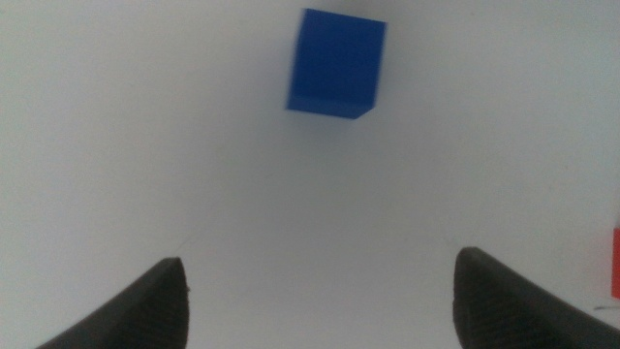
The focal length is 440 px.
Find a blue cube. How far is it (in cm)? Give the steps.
Position in the image: (334, 63)
Endpoints: (293, 58), (379, 72)
Size in the image = √((379 - 293)² + (72 - 58)²) = 87 px
Actual size ≈ 4.9 cm
Depth = focal length · actual size / size in the image = 440 · 4.9 / 87 = 24.8 cm
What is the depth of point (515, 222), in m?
0.31
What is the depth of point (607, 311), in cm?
32.0
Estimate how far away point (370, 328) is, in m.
0.29
